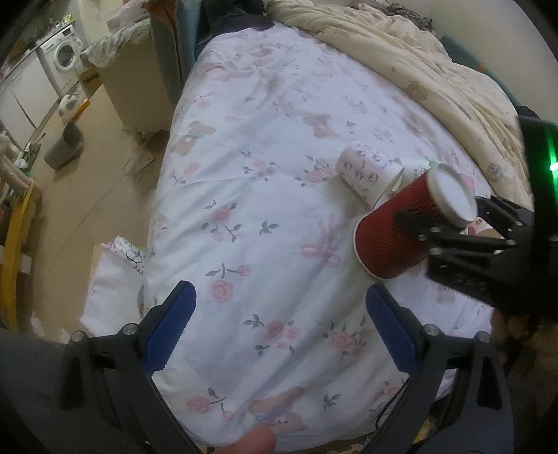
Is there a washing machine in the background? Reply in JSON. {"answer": "yes"}
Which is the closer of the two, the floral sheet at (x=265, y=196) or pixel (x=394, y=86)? The nearer one is the floral sheet at (x=265, y=196).
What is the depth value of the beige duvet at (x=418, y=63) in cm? 38.3 centimeters.
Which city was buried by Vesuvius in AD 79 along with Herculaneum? Pompeii
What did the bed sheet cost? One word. Unknown
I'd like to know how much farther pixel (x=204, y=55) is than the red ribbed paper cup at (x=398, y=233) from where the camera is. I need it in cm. That's about 17.7 centimeters.
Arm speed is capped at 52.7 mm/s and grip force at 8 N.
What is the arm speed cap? The arm speed is capped at 52.7 mm/s.
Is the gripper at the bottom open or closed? Open, holding nothing
